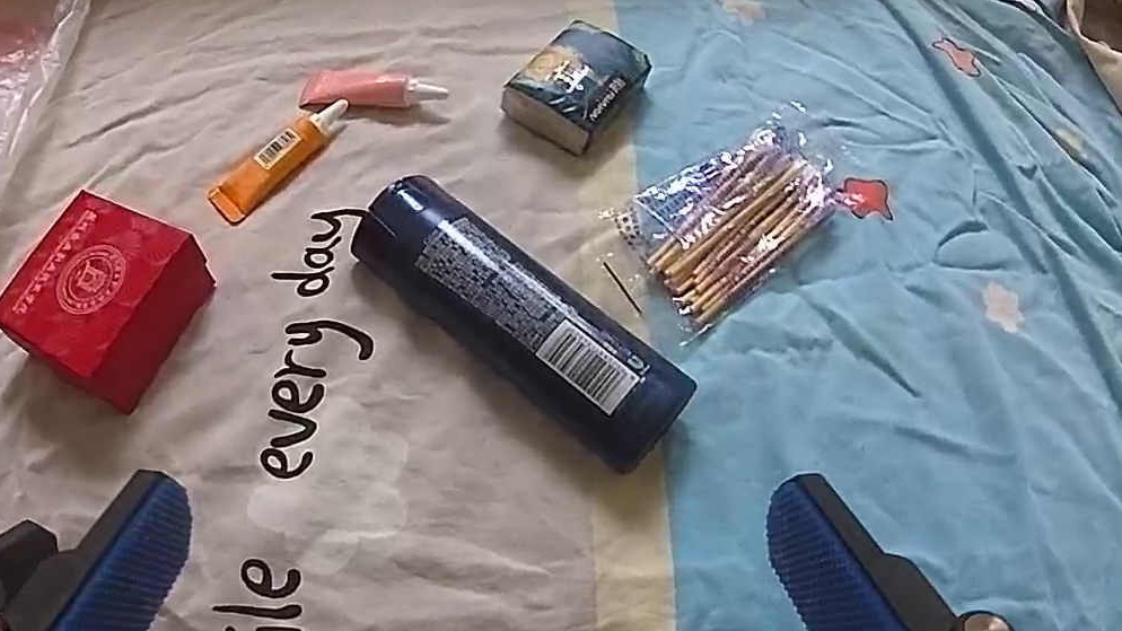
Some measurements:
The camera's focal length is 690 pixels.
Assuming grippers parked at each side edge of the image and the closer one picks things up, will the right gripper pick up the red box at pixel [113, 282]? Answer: No.
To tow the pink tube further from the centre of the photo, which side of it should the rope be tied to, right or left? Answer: Left.
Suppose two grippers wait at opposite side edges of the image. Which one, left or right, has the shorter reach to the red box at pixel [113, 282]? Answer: Left.
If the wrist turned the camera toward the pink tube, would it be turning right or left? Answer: Left.
